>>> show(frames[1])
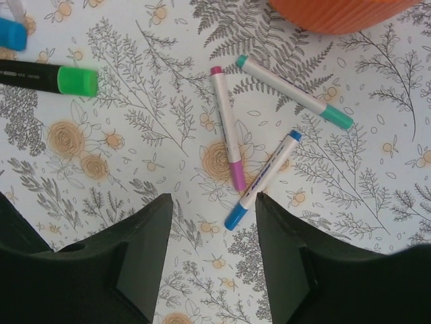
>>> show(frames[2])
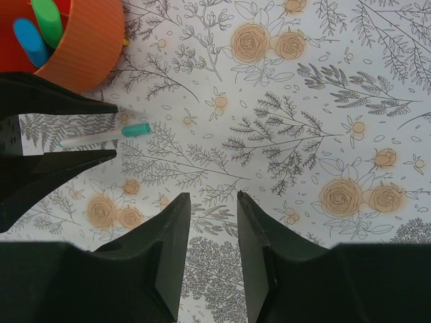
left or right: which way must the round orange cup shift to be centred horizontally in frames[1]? Left
